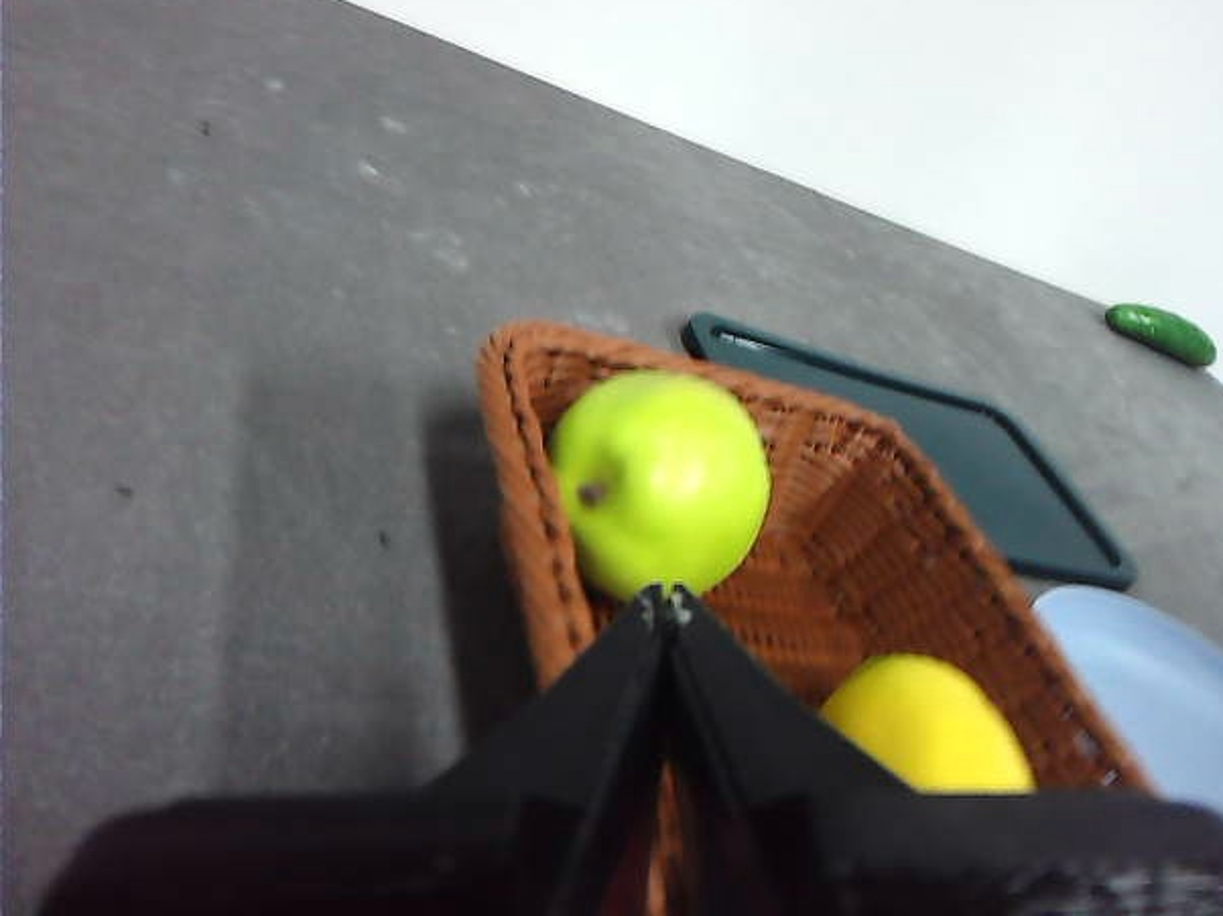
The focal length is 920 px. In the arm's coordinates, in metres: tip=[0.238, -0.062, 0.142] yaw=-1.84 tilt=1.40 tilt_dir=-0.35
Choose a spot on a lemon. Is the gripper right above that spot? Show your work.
Lemon: at (927, 728)
Going straight down, the gripper lands: below the image
Gap right in the image ≈ 0.112 m
Gap up in the image ≈ 0.073 m
Image right, in the arm's axes = (cos(yaw), sin(yaw)) = (cos(-1.84), sin(-1.84)) = (-0.266, -0.964)
Image up, in the arm's axes = (-sin(yaw), cos(yaw)) = (0.964, -0.266)
Move = gap right × image right + gap up × image up = 0.112 × (-0.266, -0.964) + 0.073 × (0.964, -0.266) = (0.041, -0.127) m
Goal = tip + move = (0.238, -0.062) + (0.041, -0.127) = (0.279, -0.189) m
Distance to move = √(0.041² + (-0.127)²) = 0.133 m
Lined up (within 0.02 m)? 0.133 ≥ 0.02, so no
